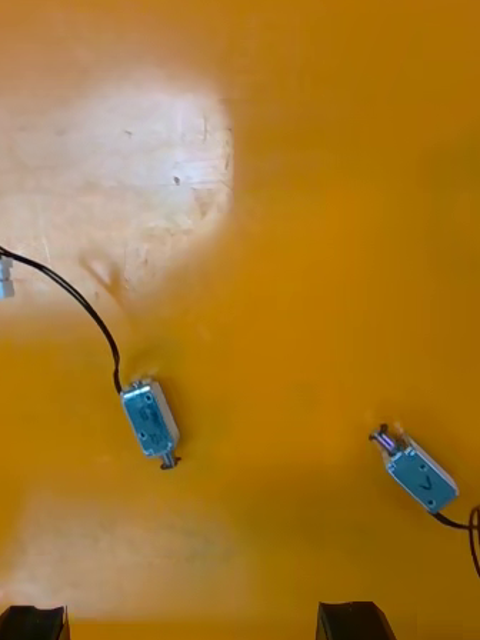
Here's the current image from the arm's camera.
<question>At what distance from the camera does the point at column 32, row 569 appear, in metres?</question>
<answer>The depth is 0.188 metres.</answer>
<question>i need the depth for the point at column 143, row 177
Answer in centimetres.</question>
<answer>Roughly 16.4 centimetres.</answer>
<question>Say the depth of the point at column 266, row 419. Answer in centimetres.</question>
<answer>Around 17.4 centimetres.</answer>
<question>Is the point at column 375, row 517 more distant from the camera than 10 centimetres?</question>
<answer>yes</answer>
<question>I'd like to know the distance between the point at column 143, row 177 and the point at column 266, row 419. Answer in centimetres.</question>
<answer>Looks like 8.1 centimetres.</answer>
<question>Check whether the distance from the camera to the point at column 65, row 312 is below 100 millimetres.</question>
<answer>no</answer>
